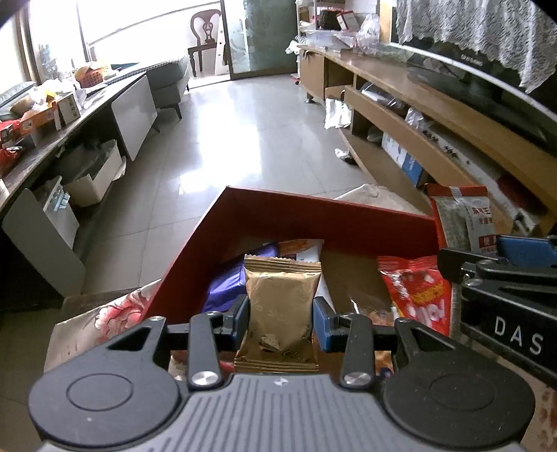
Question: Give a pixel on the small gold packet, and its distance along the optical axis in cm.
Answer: (280, 299), 14.1cm

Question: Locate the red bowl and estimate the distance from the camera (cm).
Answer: I don't see a red bowl.

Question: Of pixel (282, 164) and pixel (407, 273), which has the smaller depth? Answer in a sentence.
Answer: That would be pixel (407, 273).

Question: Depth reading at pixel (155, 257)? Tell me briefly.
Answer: Close to 66.5cm.

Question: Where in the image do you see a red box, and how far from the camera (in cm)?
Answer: (348, 223), 26.0cm

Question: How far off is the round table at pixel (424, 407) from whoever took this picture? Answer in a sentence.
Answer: I don't see a round table.

